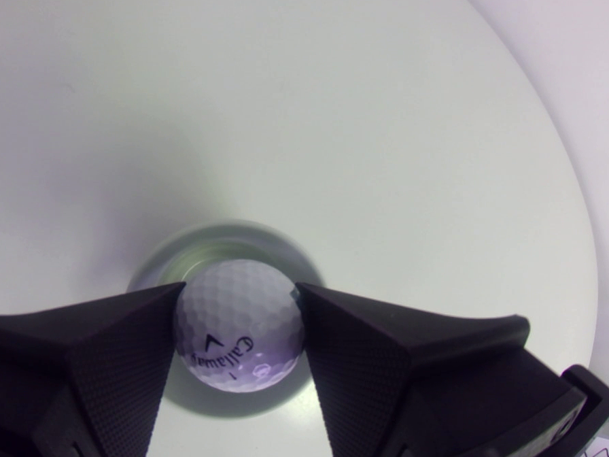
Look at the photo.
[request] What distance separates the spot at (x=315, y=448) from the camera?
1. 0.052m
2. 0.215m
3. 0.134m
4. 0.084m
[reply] 2
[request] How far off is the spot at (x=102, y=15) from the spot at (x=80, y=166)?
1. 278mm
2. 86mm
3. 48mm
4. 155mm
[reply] 4
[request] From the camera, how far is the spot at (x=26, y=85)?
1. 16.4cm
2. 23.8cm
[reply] 1
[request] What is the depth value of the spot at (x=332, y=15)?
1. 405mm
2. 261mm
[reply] 2
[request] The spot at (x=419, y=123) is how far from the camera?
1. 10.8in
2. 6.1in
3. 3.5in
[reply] 1
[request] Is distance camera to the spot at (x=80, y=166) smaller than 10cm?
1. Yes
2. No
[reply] 2
